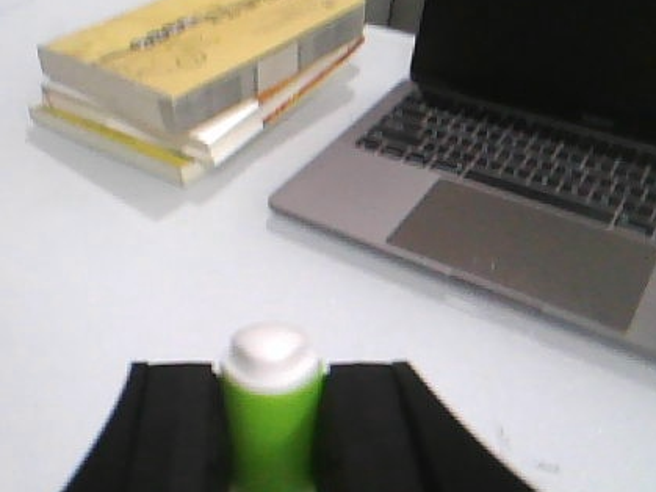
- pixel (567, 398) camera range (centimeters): 39.4
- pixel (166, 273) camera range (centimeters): 44.8
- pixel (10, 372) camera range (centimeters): 38.5
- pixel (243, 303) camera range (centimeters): 43.2
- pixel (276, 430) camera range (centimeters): 11.0
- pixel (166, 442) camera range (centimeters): 9.5
